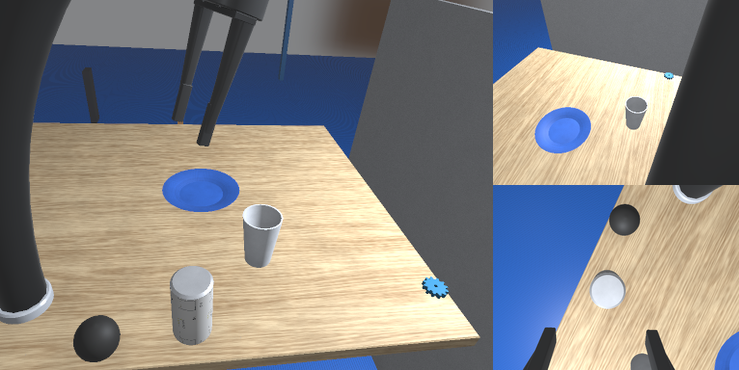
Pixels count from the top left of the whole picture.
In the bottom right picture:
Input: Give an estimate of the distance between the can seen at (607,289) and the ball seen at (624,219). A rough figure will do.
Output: 6 in
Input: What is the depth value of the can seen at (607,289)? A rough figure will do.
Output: 16 in
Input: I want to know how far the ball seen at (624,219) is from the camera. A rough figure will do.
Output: 18 in
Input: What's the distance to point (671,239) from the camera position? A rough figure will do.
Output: 21 in
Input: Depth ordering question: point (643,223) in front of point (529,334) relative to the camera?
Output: Yes
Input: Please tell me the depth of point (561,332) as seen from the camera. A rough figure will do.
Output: 21 in
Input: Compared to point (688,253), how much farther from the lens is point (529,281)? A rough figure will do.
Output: 26 in
